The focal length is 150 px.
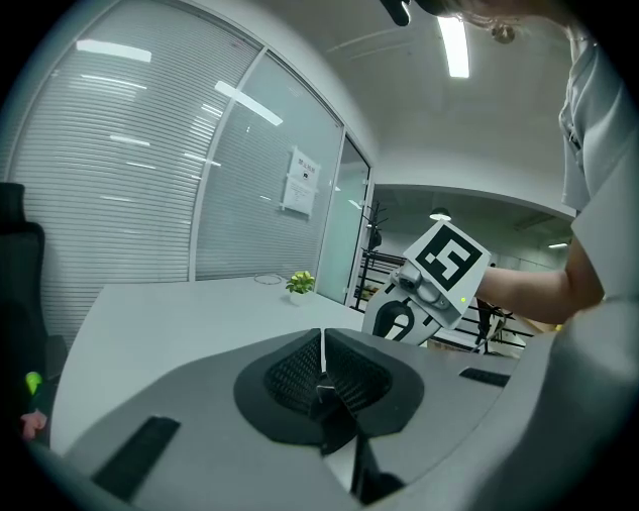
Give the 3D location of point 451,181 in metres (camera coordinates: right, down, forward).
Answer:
(1.819, -1.026, 1.582)

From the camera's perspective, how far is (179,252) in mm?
590

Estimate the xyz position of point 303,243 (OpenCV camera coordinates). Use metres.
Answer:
(-0.137, -0.099, 1.285)

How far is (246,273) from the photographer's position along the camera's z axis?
927 mm

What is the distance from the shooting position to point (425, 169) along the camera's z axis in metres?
1.789

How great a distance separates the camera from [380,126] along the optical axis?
2.057m

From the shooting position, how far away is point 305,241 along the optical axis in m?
1.298

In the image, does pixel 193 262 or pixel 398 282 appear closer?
pixel 398 282

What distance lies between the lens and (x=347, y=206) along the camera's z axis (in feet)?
6.156

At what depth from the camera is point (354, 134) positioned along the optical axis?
1499 millimetres

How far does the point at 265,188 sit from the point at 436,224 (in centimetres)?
98.0

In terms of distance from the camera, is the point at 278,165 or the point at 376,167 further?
the point at 376,167

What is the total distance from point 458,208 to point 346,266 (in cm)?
402.2

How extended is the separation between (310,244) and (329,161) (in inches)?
32.21

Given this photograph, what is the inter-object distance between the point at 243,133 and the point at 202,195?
17.02 inches

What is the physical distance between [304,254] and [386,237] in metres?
3.922

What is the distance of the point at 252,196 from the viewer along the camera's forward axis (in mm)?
849

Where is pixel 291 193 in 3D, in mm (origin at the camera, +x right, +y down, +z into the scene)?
(-206, -454, 1056)

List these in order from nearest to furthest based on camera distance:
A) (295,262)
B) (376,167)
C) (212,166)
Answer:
(212,166) < (295,262) < (376,167)

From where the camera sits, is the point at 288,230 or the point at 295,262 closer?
the point at 288,230

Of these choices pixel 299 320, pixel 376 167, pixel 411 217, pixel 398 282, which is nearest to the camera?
pixel 398 282

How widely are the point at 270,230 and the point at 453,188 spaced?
2374mm

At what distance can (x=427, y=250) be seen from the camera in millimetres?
148
